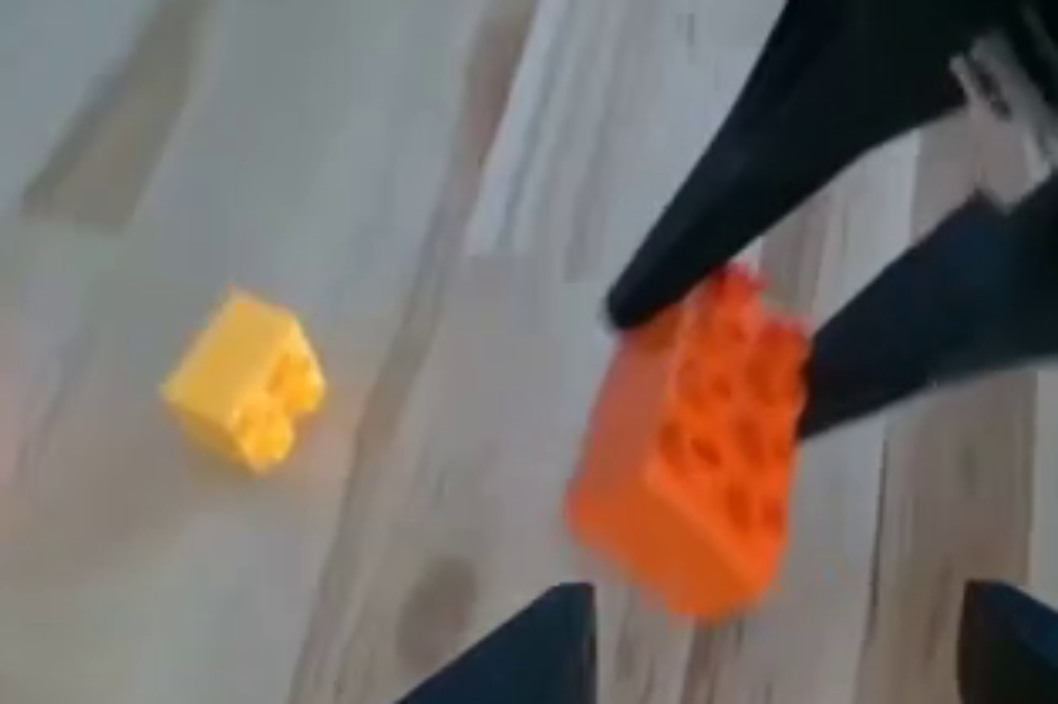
Do you know how wide the yellow block at 244,385 is (metres)? Round it.
Just about 0.03 m.
how far away is the yellow block at 244,385 from the camera in this shot
In metres, please. Round it.
Depth: 0.26 m.
